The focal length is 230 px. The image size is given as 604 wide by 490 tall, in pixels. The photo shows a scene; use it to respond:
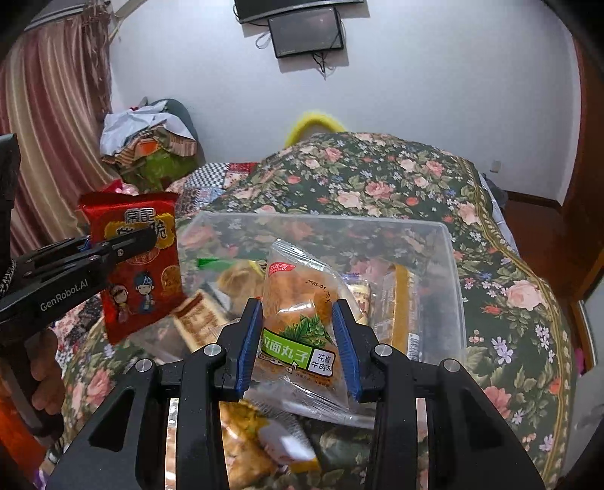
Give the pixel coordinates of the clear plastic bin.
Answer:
[451, 271]

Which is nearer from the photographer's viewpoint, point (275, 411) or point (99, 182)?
point (275, 411)

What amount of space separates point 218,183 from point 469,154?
60.73 inches

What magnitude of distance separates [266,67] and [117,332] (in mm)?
1528

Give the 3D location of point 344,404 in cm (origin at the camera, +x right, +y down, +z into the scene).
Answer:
(2.5, 7.8, 9.8)

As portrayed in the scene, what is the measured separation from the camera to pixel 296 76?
1113 mm

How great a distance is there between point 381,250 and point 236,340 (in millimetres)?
158

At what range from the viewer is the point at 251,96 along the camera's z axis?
4.117 ft

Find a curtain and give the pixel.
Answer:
(49, 112)

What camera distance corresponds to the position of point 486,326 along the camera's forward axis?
0.505ft

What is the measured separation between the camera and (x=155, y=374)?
6.2cm

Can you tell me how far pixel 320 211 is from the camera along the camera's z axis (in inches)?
17.38

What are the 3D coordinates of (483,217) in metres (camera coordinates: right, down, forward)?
(0.396, -0.069, 0.369)

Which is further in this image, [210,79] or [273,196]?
[210,79]

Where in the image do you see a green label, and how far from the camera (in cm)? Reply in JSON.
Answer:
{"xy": [286, 349], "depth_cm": 11.3}

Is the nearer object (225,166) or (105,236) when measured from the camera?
(105,236)

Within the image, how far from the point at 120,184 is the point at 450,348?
1.274 metres

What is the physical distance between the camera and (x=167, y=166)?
1339mm

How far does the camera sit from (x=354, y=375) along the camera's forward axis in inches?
2.74

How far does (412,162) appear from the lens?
502mm
